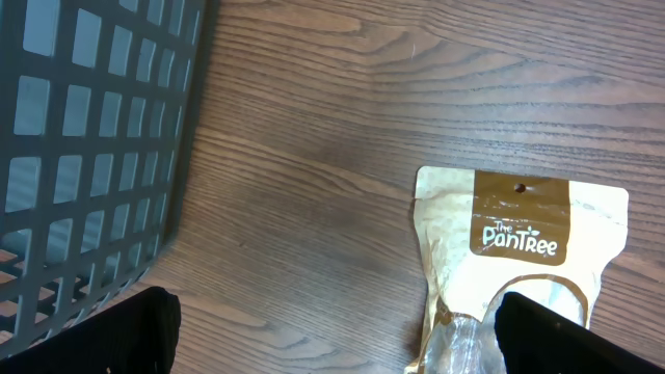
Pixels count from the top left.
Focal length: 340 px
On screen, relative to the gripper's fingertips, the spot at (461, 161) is higher.
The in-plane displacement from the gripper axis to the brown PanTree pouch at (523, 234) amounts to 13.9 centimetres right and 6.7 centimetres down.
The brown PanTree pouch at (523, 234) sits 20.5 centimetres from the gripper's fingertips.
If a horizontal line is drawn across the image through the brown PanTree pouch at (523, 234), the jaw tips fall below it.
